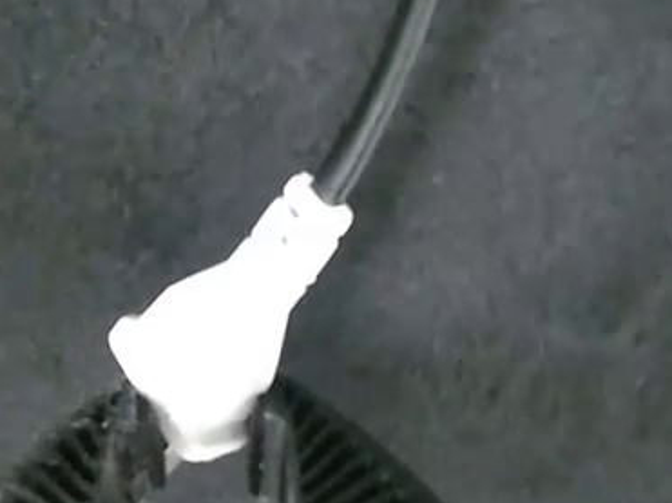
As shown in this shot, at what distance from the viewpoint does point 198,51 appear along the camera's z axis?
0.105 m

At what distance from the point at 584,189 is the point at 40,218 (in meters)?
0.076

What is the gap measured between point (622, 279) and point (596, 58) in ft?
0.109

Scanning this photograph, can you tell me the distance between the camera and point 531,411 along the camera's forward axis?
5.35 inches

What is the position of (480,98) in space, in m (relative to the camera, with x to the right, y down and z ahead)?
(0.018, -0.019, 0.108)

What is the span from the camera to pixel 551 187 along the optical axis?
0.114 metres

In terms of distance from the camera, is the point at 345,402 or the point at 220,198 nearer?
the point at 220,198

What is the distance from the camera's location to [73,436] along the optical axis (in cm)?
10.8

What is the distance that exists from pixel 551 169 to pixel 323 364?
4.6 centimetres

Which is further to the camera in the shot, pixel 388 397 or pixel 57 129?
pixel 388 397

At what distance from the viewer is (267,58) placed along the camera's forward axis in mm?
105

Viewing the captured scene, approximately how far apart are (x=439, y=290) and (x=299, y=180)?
0.028 meters

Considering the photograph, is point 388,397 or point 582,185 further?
point 388,397

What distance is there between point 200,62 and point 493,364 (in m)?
0.064

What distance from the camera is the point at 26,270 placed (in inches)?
4.83

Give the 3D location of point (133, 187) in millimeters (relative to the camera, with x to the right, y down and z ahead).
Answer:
(-29, -9, 115)

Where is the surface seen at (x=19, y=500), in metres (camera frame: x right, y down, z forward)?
(-0.038, 0.030, 0.095)

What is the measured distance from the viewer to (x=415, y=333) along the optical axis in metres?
0.128

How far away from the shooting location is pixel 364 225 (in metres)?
0.118

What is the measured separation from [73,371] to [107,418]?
23 mm

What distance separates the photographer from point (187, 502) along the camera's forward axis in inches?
5.94
